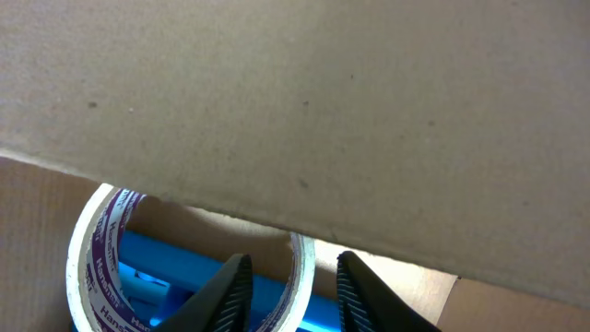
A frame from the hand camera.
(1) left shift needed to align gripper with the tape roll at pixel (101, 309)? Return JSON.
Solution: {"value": true}
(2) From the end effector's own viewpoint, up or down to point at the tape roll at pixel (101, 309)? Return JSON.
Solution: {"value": "down"}
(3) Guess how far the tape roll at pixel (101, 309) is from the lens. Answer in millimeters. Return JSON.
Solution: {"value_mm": 101}
